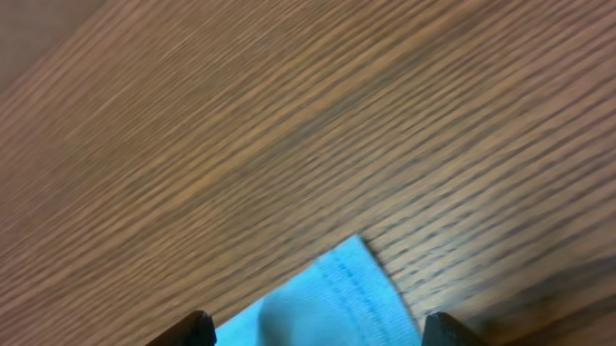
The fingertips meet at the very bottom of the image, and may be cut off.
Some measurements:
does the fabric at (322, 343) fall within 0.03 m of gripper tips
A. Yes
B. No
A
